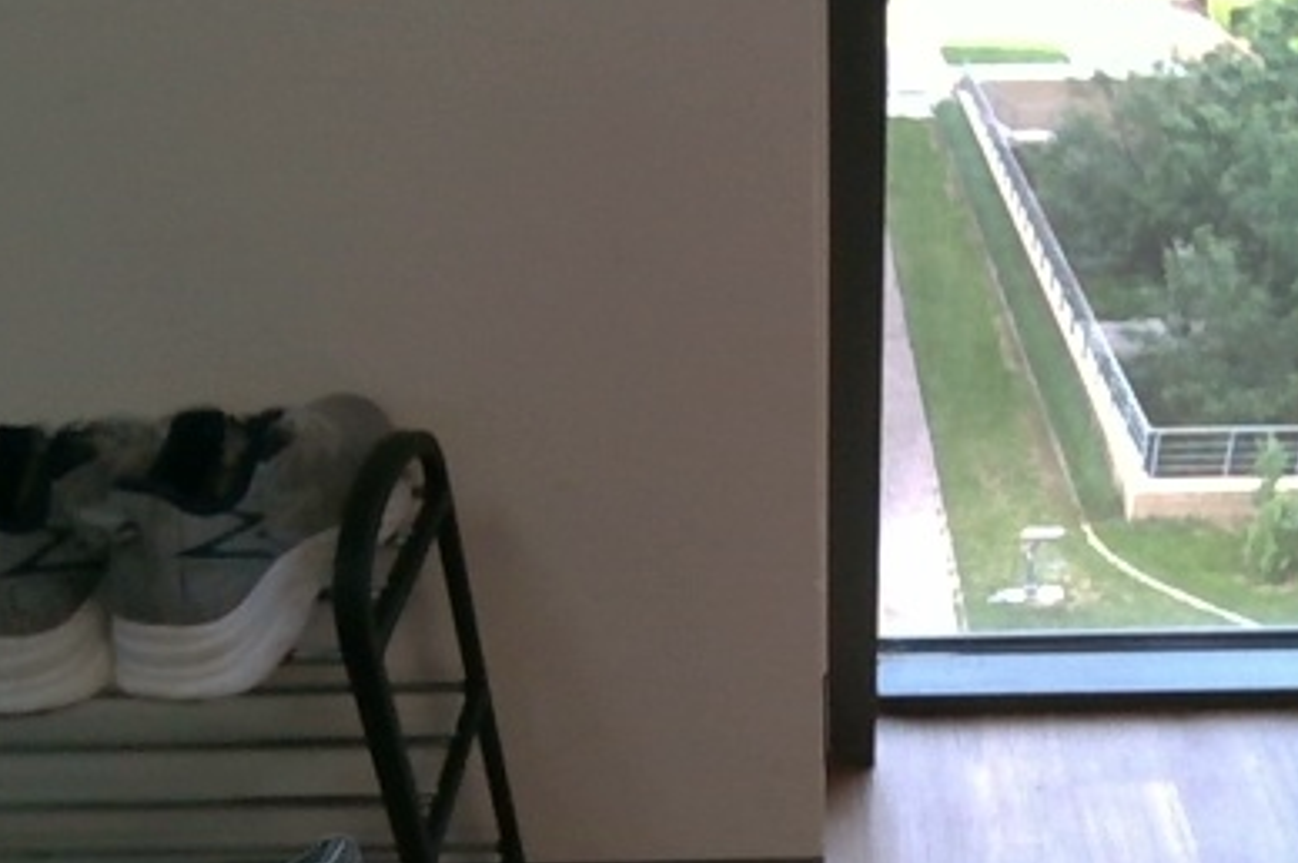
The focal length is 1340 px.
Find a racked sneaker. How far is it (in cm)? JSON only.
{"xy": [222, 556], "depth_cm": 60.2}
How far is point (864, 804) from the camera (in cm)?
123.9
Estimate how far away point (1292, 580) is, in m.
1.313
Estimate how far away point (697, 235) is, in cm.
67.6
